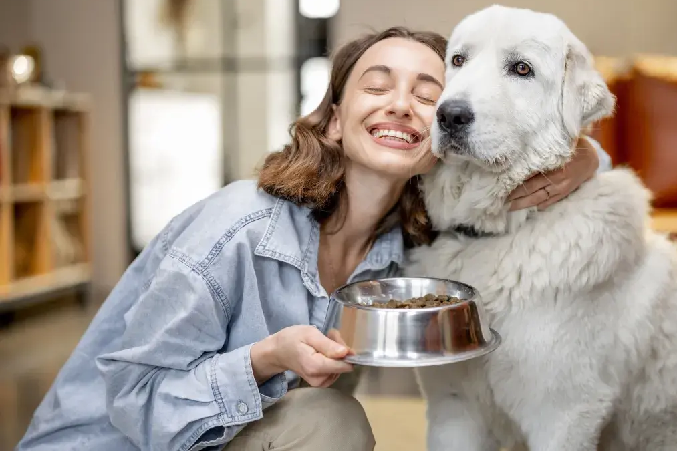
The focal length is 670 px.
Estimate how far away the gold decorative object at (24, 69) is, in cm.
459.0
